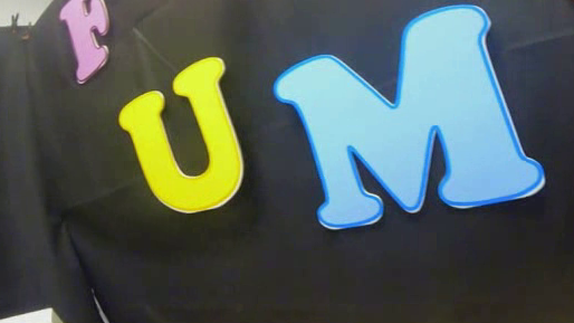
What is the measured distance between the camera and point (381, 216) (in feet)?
1.677

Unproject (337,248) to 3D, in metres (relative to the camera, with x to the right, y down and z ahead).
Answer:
(0.083, 0.157, 0.557)

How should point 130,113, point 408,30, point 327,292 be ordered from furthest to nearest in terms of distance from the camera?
point 130,113, point 327,292, point 408,30

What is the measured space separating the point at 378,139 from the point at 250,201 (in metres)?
0.257

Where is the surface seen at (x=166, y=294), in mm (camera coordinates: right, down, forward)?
(-288, 361, 777)

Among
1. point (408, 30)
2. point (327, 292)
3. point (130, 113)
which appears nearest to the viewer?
point (408, 30)

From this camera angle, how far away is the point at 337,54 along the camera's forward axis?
0.504 m

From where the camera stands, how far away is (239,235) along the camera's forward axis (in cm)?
64.5

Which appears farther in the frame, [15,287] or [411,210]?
[15,287]

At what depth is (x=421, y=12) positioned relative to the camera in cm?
43.3

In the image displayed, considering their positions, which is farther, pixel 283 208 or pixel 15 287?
pixel 15 287

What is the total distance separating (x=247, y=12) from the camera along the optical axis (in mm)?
563

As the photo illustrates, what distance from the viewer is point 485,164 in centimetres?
42.4

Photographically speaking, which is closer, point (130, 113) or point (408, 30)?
point (408, 30)

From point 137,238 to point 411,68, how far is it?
710mm

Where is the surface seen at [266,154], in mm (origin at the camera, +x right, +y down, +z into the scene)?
(-34, -13, 592)

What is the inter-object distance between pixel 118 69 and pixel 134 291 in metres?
0.642

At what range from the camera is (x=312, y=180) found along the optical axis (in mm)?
561

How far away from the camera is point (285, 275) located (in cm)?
61.2

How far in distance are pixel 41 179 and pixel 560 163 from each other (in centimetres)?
120.8

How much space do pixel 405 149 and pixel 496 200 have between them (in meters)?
0.150

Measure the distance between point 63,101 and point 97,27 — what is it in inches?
10.53

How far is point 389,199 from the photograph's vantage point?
0.502m
